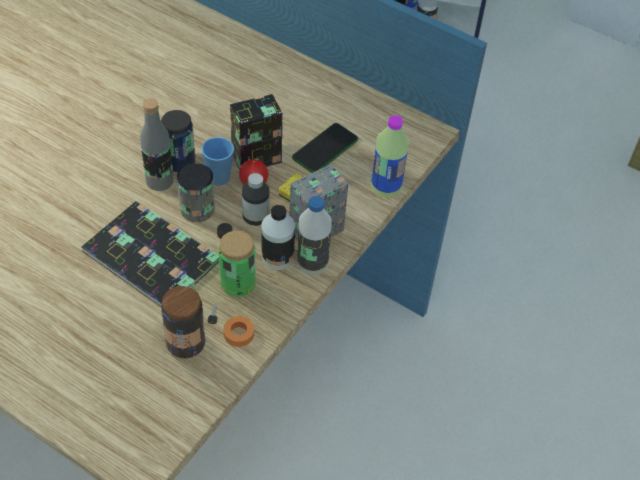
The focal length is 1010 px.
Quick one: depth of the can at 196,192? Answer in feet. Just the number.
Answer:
6.7
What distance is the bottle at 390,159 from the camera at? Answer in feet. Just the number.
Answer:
6.9
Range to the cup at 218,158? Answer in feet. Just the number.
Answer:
7.2
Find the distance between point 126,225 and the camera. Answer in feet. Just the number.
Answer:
6.9
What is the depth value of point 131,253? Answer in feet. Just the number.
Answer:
6.7
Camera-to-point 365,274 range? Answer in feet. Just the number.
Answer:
9.6
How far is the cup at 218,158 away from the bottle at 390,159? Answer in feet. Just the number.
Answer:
1.2
